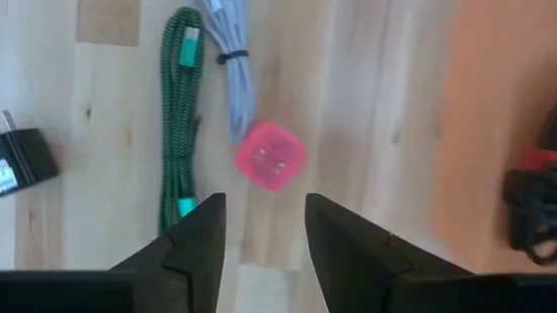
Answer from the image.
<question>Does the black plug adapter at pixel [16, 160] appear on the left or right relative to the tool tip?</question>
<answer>left</answer>
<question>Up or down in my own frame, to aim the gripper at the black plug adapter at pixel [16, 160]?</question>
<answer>down</answer>
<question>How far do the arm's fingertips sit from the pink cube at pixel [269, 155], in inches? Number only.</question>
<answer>3.2</answer>
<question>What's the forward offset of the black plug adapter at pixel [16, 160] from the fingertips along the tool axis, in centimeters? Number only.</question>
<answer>10.0</answer>
